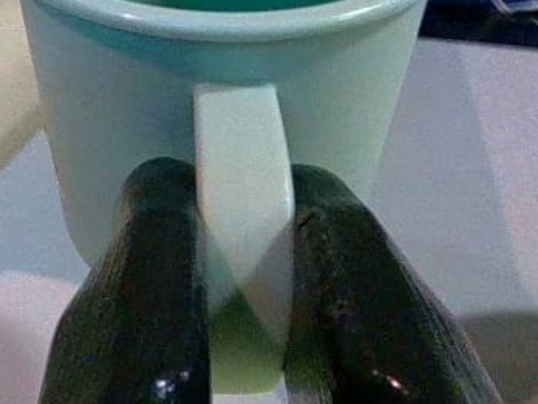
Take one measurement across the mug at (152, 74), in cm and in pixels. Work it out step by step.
True size ≈ 7.1 cm
Edges: (27, 27), (378, 160)
Size in the image = √((378 - 27)² + (160 - 27)²) = 375 px
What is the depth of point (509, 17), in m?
0.686
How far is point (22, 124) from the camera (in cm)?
48.4
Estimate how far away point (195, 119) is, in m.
0.085
